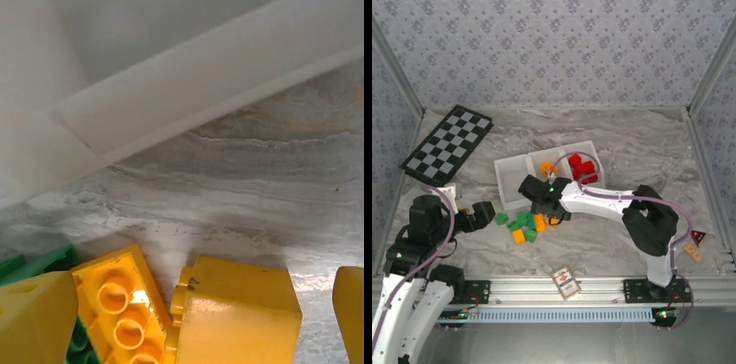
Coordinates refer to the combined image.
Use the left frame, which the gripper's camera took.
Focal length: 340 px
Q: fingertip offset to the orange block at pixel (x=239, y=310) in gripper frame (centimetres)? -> right 1.1 cm; down 1.8 cm; forward 0.7 cm
